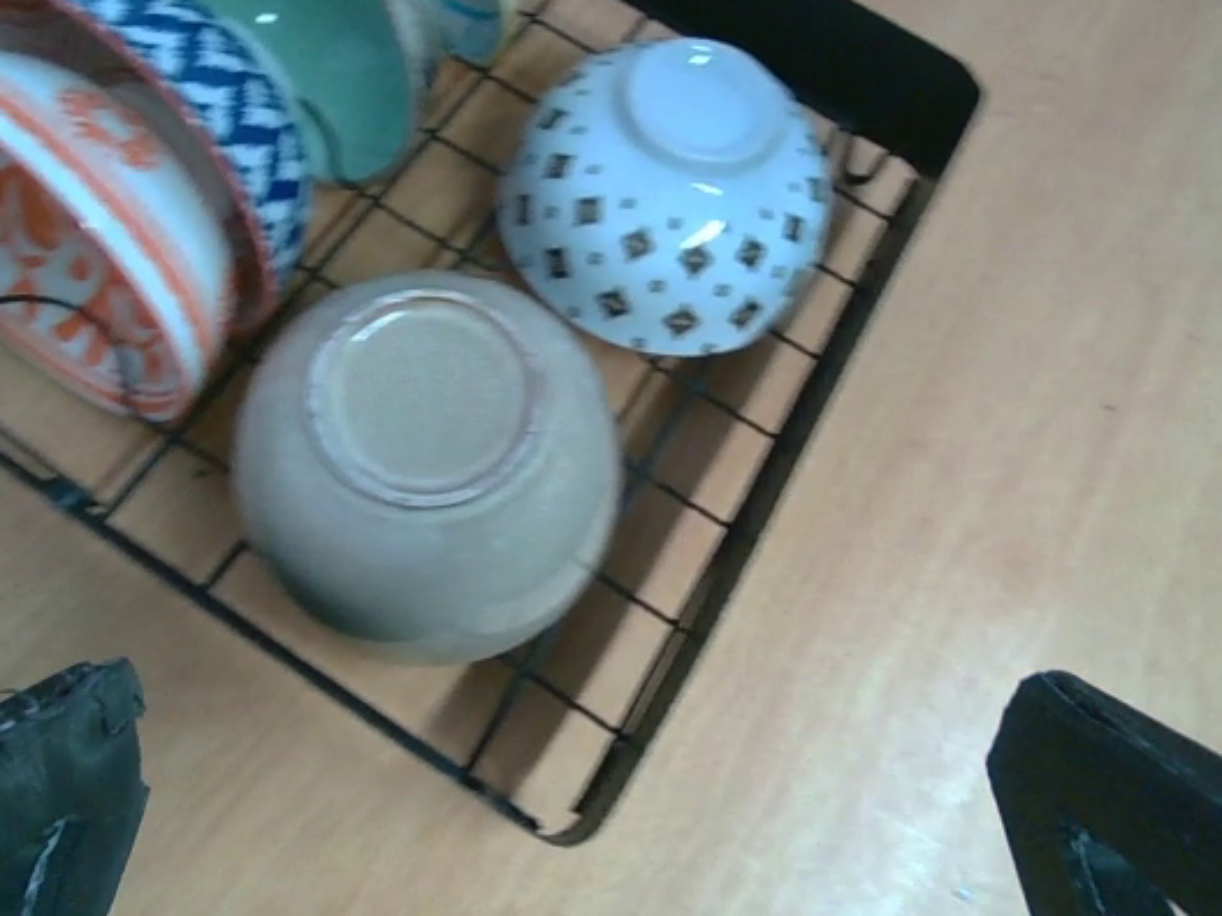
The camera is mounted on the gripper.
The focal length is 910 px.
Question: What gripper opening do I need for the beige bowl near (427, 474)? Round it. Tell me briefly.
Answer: Measured across, the beige bowl near (427, 474) comes to 4 inches.

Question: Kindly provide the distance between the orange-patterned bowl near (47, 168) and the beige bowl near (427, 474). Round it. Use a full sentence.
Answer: In the real scene, the orange-patterned bowl near (47, 168) and the beige bowl near (427, 474) are separated by 4 inches, point to point.

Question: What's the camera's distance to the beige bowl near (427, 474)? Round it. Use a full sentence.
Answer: The depth at the beige bowl near (427, 474) is 8 inches.

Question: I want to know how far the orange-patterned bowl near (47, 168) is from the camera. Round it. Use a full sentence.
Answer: The distance between the camera and the orange-patterned bowl near (47, 168) comes out to 8 inches.

